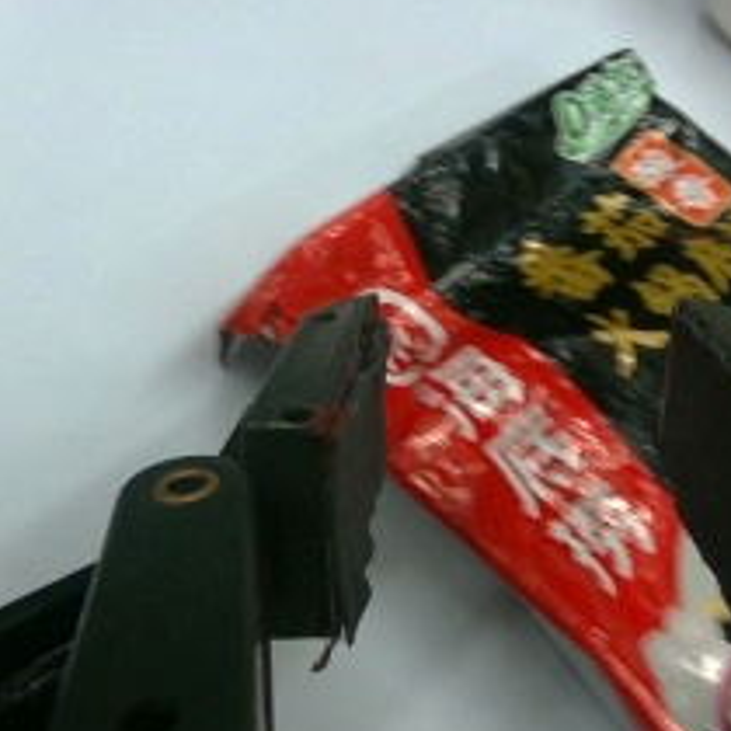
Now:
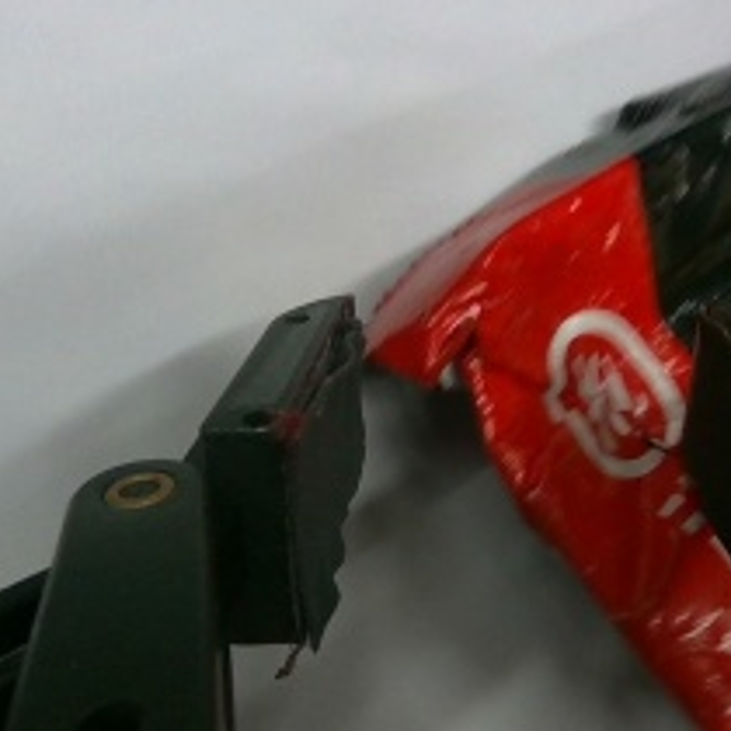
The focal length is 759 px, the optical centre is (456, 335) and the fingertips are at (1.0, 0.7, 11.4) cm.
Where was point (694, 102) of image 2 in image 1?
[449, 146]
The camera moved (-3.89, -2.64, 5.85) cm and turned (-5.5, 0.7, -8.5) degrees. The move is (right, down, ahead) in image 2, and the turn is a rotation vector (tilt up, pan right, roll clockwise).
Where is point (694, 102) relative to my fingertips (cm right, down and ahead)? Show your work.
Same point in image 1: (449, 146)
Lens distortion: small
With the camera's turn undone = (449, 146) rotated by (5.5, -0.7, 8.5) degrees = (474, 67)
Parallax in x = 474 − 694 = -220 px
Pixels from centre = 474 − 456 = 18 px
Depth = (focal length × move right − pixels from centre × move ahead) / parallax = (759 × (-3.89) − 18 × 5.85) / (-220) = (-2952.51 − 105.3) / (-220) = -3057.81 / (-220) = 13.9 cm
Right of the camera = (x − centre x) × depth / focal length = (694 − 456) × 13.9 / 759 = 4.4 cm
Down from the camera = (y − centre y) × depth / focal length = (102 − 335) × 13.9 / 759 = -4.3 cm
Offset = (right, down, depth) − fingertips = (4.4, -4.3, 13.9) − (1.0, 0.7, 11.4) = (3.4, -5.0, 2.5) cm
Between the fingers? no
